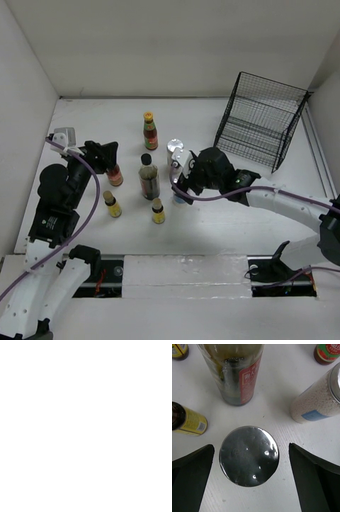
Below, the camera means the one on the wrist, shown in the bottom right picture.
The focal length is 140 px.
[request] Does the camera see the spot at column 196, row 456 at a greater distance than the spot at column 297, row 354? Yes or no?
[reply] No
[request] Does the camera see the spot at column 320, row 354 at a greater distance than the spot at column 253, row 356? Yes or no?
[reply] Yes
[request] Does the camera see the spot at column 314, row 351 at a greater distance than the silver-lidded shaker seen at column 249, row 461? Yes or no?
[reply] Yes
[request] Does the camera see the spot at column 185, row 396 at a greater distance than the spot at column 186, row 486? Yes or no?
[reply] Yes
